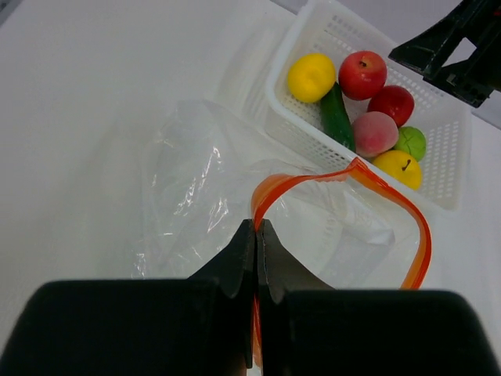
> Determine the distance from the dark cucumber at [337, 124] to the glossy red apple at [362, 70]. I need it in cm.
9.9 cm
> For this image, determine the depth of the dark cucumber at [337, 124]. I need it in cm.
48.7 cm
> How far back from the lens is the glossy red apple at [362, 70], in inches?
19.4 in
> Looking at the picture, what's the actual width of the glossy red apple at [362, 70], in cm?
7.6 cm
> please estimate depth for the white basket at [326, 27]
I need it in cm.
51.9 cm
